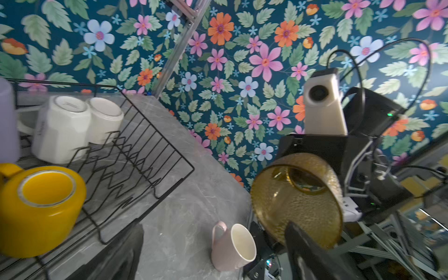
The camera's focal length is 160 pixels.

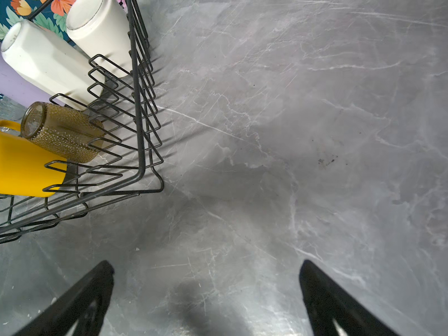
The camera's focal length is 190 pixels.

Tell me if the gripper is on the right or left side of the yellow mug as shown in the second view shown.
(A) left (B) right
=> B
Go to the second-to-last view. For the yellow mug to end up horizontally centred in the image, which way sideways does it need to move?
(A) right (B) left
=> A
